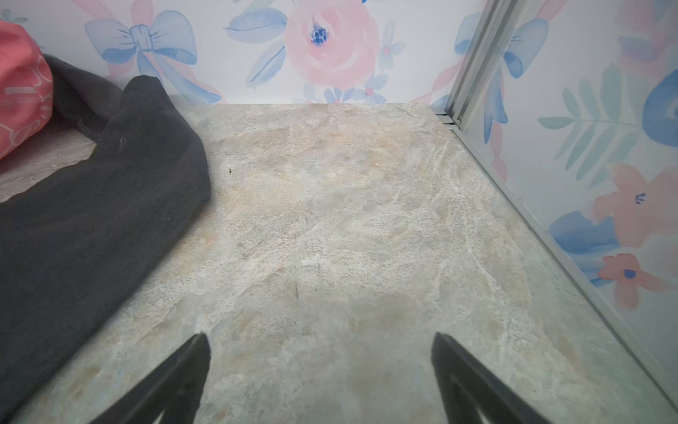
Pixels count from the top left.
What is the remaining forward travel for the fingers to reach the cloth at <93, 225>? 12.3 centimeters
Should the hand be moved left or right to match up with the cloth at <93, 225>? left
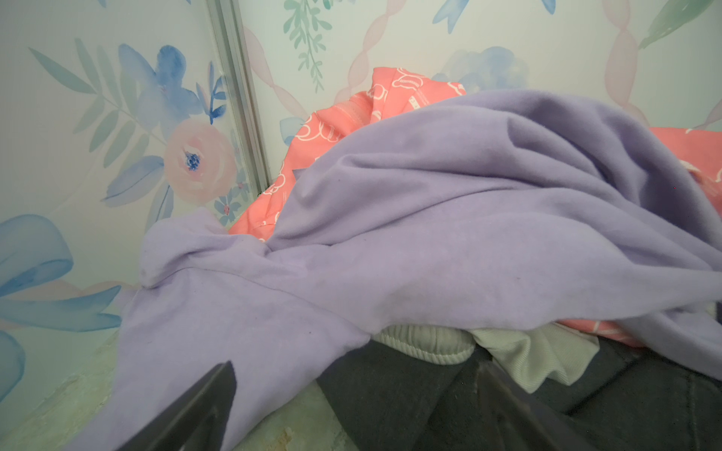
What is the remaining forward travel for the fingers to reach the dark grey garment at <640, 404>? 3.3 centimeters
Should the hand be moved left or right to match up with the plain lilac garment at <502, 209>? right
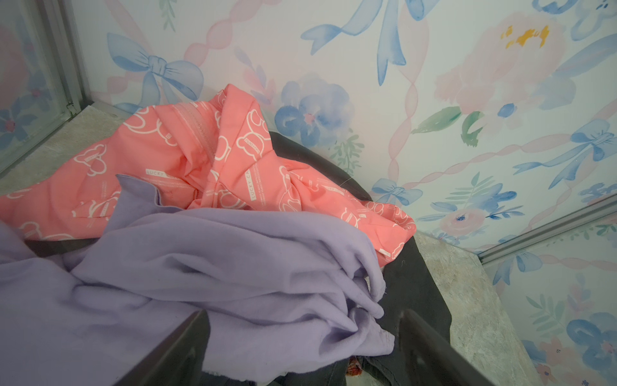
What is the remaining forward travel for the fingers to reach the lilac garment at <273, 270>? 7.2 centimeters
Should the hand be moved left or right to match up with the lilac garment at <273, 270>? left
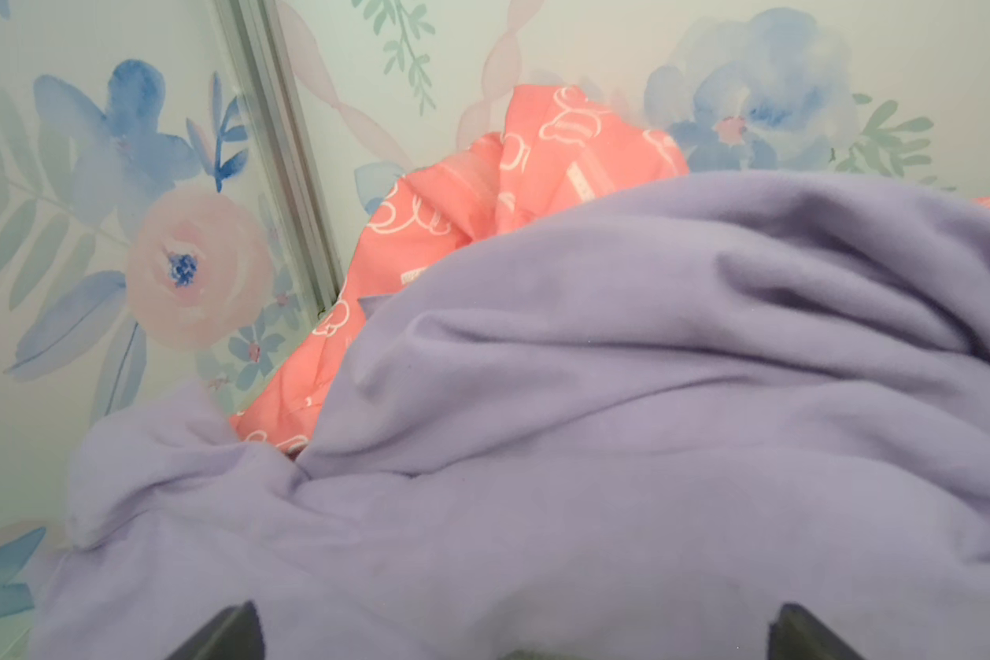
What is the remaining forward travel for the fingers to reach the plain lilac garment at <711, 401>? 6.6 centimeters
Should the hand be moved left or right to match up with the plain lilac garment? right
